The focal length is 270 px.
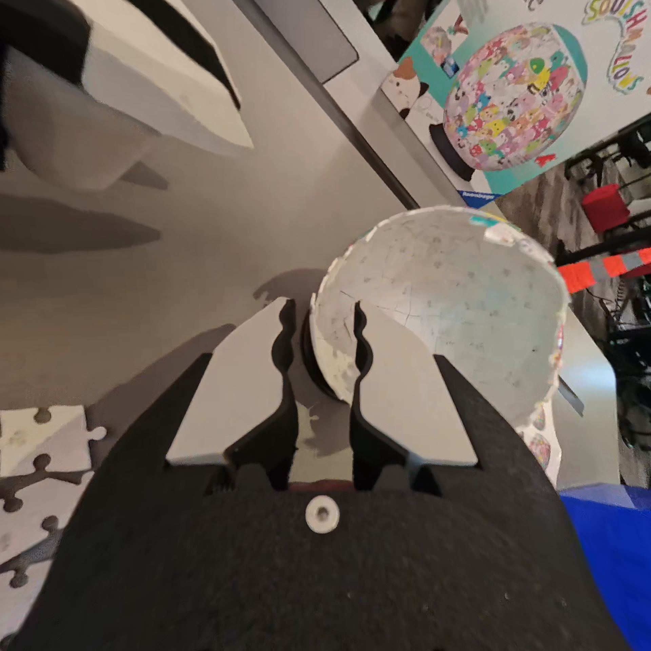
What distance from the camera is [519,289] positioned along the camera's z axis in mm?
154

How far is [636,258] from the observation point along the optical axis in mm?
1297

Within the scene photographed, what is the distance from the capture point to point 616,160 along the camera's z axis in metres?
3.35

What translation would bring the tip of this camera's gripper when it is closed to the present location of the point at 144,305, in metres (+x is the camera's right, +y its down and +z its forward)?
(-0.098, -0.001, 0.005)

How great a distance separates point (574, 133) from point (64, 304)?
431 mm

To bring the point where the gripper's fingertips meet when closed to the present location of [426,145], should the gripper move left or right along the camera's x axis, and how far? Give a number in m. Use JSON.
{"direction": "right", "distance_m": 0.124}

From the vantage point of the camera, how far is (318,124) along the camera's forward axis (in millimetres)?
250

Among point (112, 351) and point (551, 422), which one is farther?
point (551, 422)

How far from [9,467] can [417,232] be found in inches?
8.49

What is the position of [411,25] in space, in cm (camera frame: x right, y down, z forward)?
(51.4, -180.2, 164.0)

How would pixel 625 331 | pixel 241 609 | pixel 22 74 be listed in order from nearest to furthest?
pixel 241 609 → pixel 22 74 → pixel 625 331

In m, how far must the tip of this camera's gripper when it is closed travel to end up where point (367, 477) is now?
0.12

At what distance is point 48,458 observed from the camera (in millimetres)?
117

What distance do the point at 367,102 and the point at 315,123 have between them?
0.09 metres

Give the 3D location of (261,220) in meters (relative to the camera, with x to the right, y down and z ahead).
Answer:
(-0.046, -0.076, 0.198)

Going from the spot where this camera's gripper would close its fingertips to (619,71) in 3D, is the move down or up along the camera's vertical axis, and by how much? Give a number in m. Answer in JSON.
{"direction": "up", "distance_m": 0.201}

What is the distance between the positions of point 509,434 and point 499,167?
0.36 meters

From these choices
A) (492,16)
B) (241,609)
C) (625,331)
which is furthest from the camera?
(625,331)

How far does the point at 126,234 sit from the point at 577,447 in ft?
1.84

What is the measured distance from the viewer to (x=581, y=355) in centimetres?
46.3

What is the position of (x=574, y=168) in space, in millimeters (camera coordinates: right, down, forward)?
(3068, -1936, 3365)

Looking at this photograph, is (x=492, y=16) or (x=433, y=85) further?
(x=433, y=85)

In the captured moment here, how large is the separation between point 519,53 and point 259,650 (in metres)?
0.40

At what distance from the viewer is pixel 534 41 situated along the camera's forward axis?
23.6 cm

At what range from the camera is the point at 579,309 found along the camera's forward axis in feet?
7.98

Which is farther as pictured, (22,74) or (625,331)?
(625,331)

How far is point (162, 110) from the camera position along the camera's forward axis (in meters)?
0.08
